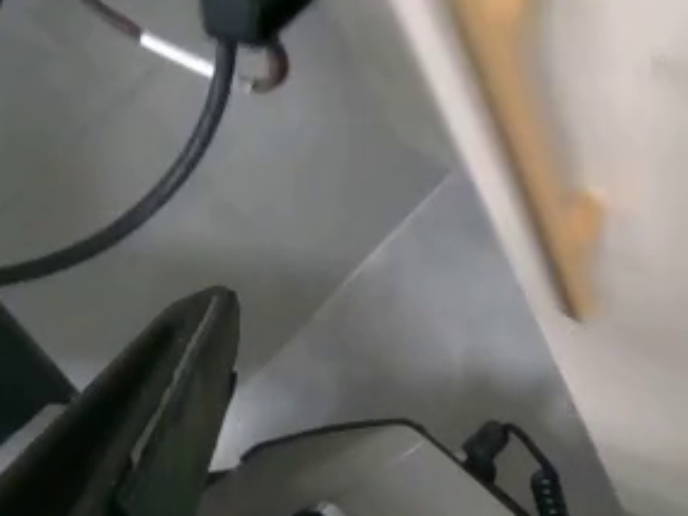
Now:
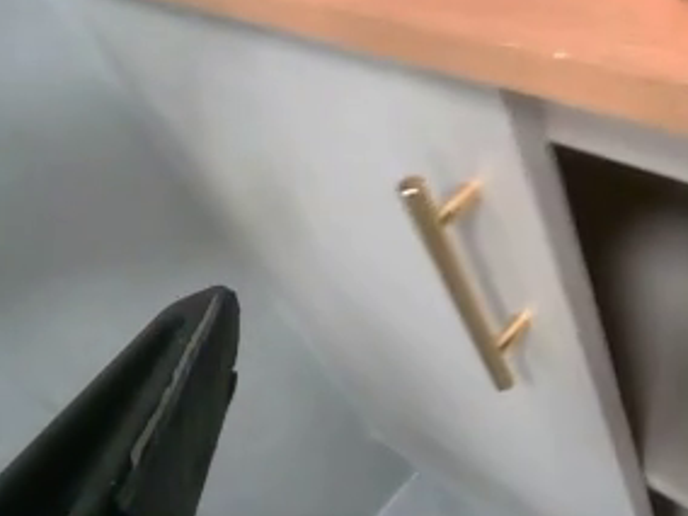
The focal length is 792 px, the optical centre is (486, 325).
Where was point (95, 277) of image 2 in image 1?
out of view
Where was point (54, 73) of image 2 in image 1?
out of view
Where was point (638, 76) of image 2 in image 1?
out of view
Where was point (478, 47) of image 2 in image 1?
out of view
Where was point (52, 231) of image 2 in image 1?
out of view
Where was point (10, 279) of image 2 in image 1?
out of view
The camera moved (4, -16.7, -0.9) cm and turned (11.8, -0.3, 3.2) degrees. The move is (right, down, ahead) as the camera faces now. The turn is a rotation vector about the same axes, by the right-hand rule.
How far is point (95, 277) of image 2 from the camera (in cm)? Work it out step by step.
Same point in image 1: out of view, so can't triangulate
Depth by eye ≈ 66.7 cm
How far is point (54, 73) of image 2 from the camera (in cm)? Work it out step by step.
Same point in image 1: out of view, so can't triangulate
Depth by eye ≈ 58.3 cm
